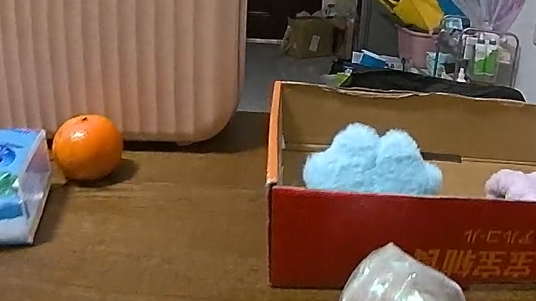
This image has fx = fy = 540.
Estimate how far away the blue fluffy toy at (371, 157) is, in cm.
35.5
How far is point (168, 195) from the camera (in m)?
0.423
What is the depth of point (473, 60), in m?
1.859
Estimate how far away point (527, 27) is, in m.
1.842
